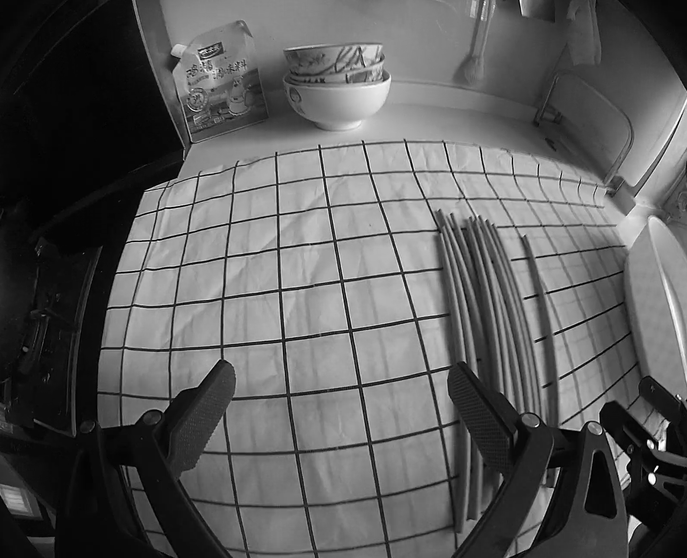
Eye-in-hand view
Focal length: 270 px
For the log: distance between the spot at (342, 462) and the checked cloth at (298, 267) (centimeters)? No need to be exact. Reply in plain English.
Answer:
The checked cloth at (298, 267) lies at a distance from the spot at (342, 462) of about 15 centimeters.
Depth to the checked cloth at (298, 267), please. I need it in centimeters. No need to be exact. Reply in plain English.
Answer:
The range from the camera to the checked cloth at (298, 267) is 21 centimeters.
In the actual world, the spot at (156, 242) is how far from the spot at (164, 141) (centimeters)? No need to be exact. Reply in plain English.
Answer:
Taking depth into account, the spot at (156, 242) and the spot at (164, 141) are 18 centimeters apart.
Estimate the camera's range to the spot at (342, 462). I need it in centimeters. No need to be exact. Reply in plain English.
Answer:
The spot at (342, 462) lies at roughly 14 centimeters from the camera.
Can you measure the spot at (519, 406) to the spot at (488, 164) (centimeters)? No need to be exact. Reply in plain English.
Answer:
The vector from the spot at (519, 406) to the spot at (488, 164) has a length of 26 centimeters.
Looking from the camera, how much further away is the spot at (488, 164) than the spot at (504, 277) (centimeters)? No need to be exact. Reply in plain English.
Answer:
Taking the spot at (504, 277) as the reference, the spot at (488, 164) is farther away by 7 centimeters.
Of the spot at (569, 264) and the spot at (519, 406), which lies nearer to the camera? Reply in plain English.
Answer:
The spot at (569, 264) and the spot at (519, 406) differ in depth, and the closer of them is the spot at (519, 406).
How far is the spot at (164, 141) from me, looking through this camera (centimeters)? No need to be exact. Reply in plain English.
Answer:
The camera is separated from the spot at (164, 141) by 28 centimeters.
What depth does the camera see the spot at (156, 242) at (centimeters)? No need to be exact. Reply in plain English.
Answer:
In this image, the depth of the spot at (156, 242) is roughly 22 centimeters.
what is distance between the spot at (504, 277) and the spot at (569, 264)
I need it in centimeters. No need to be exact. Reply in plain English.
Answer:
The distance separating the spot at (504, 277) and the spot at (569, 264) is roughly 11 centimeters.
